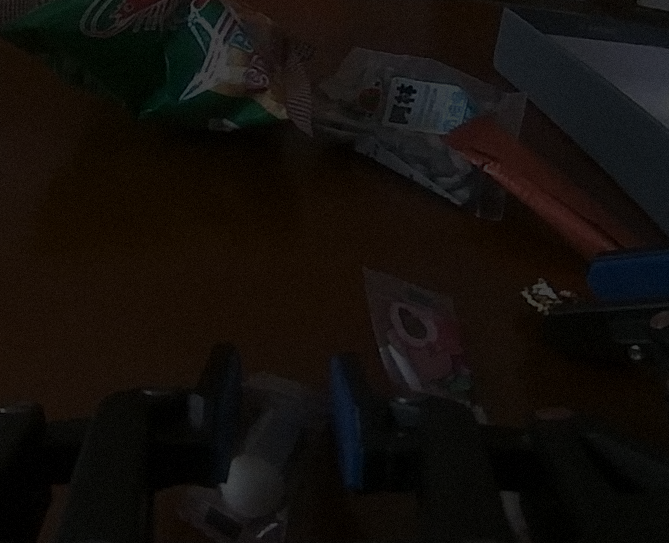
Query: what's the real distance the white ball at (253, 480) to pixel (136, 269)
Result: 10.5 cm
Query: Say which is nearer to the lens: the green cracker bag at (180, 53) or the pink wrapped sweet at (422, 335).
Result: the pink wrapped sweet
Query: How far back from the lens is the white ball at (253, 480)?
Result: 13.3 cm
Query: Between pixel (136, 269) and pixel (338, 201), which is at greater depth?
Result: pixel (338, 201)
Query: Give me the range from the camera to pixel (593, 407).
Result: 19.4 cm
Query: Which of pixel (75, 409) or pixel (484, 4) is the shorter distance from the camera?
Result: pixel (75, 409)
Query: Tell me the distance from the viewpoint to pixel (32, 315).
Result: 18.8 cm
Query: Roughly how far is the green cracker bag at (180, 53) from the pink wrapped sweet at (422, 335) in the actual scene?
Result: 15.1 cm
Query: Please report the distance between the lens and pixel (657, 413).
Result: 19.5 cm
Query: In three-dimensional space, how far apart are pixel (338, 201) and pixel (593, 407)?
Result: 12.8 cm
